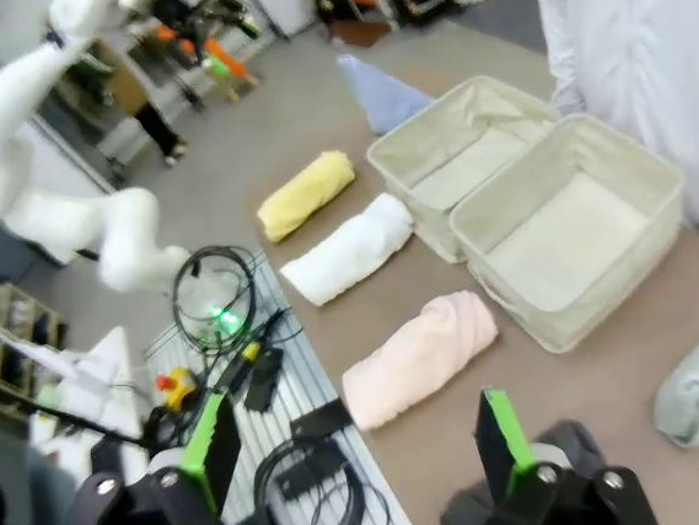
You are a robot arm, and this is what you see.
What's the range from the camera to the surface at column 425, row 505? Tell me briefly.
Approximately 53cm.
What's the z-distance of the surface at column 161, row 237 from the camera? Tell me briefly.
294cm.
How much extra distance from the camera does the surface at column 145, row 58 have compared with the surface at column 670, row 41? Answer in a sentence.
It's 296cm deeper.
